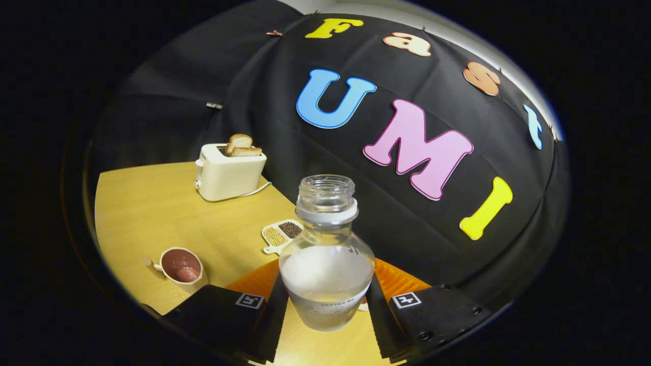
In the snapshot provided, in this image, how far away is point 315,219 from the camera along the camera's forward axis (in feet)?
0.282

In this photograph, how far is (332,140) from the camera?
62.3cm

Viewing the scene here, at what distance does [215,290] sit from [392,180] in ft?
1.957

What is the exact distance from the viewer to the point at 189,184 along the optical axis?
0.440m

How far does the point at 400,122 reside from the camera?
0.520 meters

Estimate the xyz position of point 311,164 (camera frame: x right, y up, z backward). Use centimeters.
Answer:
(-7.5, 11.7, -67.4)

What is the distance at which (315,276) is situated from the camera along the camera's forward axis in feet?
0.283

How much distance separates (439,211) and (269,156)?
78.0cm

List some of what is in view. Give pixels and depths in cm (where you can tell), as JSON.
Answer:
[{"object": "cream toaster", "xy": [228, 174], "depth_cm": 42.0}, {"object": "clear plastic bottle", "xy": [326, 254]}, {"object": "orange ribbed coaster", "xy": [402, 279], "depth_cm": 9.3}, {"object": "cream cup", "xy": [181, 267]}, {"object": "wooden table", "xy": [168, 213]}]

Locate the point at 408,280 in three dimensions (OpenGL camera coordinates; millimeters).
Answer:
(54, -72, -89)

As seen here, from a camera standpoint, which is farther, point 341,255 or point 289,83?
point 289,83

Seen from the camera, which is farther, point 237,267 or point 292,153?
point 292,153

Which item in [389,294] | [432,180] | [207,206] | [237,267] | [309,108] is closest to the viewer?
[389,294]

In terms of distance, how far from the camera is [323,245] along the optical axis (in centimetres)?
9.3

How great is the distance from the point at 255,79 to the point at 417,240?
4.128ft

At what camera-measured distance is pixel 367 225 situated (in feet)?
2.078

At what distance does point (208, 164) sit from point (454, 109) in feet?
2.811

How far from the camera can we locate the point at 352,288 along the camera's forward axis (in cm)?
8.3
